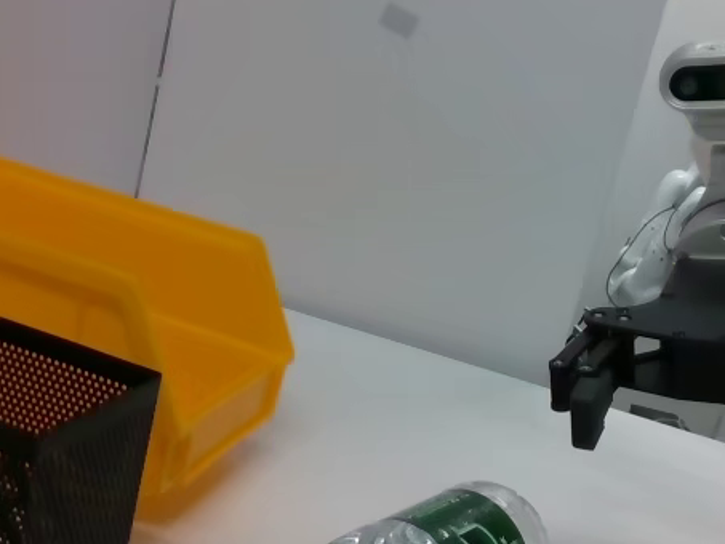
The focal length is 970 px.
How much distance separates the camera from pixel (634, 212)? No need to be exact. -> About 92 in
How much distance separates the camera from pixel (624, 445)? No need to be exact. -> About 28 in
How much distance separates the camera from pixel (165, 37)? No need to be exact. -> About 33 in
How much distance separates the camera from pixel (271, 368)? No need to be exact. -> About 21 in
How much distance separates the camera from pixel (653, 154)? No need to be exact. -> About 91 in
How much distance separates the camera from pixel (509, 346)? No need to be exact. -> About 33 in
